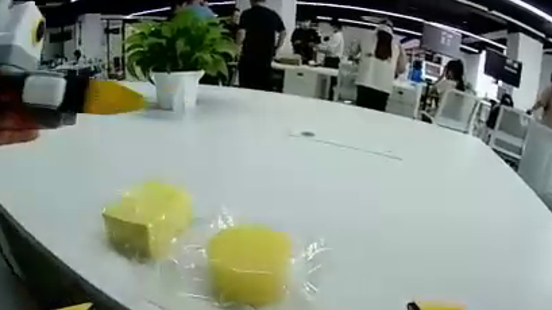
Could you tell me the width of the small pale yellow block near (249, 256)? The small pale yellow block near (249, 256): about 7.0 cm.
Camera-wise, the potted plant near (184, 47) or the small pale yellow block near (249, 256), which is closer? The nearer one is the small pale yellow block.
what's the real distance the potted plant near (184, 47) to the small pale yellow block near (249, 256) Best guess: 70.7 cm.
